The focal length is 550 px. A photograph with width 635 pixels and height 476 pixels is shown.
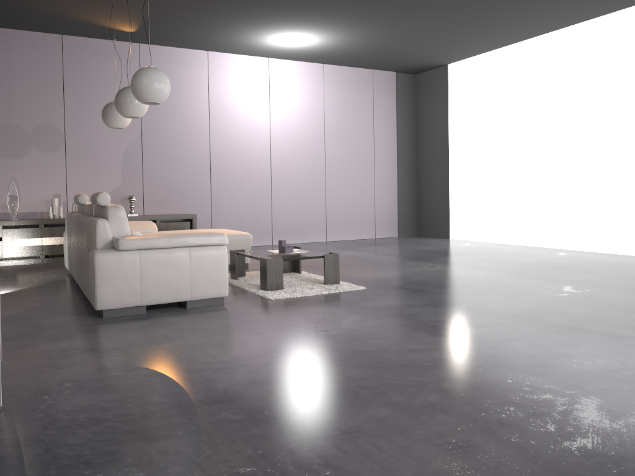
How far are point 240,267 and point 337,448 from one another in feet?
12.2

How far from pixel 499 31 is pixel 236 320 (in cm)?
589

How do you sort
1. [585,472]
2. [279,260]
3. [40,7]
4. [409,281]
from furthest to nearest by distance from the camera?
1. [40,7]
2. [409,281]
3. [279,260]
4. [585,472]

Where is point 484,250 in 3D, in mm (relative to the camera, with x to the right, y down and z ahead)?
(2303, 543, 7597)

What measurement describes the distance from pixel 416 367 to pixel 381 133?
24.9 ft

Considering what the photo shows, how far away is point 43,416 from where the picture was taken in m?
2.05

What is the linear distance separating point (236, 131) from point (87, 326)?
543cm

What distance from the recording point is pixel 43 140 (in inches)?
286

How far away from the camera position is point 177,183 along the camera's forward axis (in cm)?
810

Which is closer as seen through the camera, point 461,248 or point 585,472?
point 585,472

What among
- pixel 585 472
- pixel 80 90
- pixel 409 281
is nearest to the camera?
pixel 585 472

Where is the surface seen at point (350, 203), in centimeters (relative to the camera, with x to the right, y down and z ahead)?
(58, -13, 954)

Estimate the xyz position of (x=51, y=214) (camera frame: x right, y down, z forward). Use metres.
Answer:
(-3.43, 0.05, 7.07)

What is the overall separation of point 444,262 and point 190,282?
11.1ft

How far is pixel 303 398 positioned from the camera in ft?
7.18

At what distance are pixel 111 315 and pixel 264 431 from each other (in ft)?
7.20

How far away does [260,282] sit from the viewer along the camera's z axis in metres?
4.99

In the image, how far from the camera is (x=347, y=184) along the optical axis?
9.51m

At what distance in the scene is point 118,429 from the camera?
1.92 meters

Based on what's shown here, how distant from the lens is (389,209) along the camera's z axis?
32.6ft

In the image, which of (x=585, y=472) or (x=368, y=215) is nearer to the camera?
(x=585, y=472)

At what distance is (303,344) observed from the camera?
117 inches

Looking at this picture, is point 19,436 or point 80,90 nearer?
point 19,436
